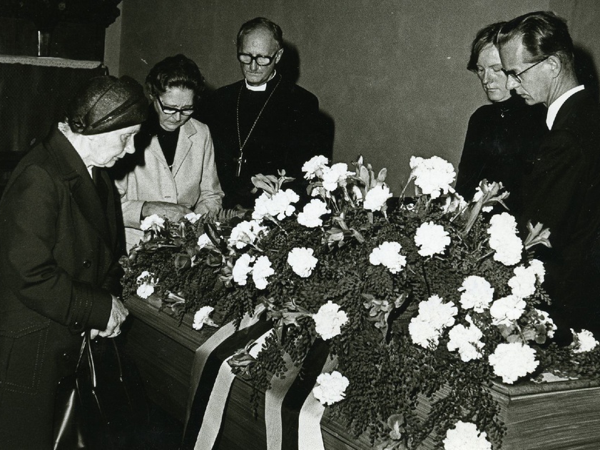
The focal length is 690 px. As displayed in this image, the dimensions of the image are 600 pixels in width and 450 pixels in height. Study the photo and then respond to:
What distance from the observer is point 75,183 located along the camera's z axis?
2.21m

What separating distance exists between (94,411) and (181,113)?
1537 mm

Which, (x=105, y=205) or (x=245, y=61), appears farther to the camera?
(x=245, y=61)

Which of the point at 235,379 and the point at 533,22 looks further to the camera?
the point at 533,22

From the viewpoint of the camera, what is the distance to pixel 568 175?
94.9 inches

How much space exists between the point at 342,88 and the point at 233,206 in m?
1.32

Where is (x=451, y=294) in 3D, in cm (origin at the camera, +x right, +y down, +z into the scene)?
(40, 19, 185)

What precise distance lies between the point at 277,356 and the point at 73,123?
39.4 inches

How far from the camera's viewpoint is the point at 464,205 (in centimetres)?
206

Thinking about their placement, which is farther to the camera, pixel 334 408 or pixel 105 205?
pixel 105 205

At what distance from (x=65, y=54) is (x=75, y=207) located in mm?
5211

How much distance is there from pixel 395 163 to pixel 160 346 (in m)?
2.36

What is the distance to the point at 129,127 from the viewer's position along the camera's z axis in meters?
2.23

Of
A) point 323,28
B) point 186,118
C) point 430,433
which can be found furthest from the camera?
point 323,28

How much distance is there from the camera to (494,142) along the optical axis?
3.25 metres

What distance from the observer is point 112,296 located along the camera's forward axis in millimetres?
2281

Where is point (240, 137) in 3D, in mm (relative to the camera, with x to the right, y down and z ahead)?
(-378, -553, 4335)

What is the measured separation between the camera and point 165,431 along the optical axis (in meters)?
2.45

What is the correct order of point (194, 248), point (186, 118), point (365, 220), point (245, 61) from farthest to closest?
point (245, 61) > point (186, 118) > point (194, 248) > point (365, 220)

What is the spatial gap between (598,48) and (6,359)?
2992 mm

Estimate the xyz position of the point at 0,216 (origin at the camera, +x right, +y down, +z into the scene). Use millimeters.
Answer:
(-941, -27, 2140)

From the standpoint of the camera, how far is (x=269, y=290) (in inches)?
81.3

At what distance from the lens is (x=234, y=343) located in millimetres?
2171
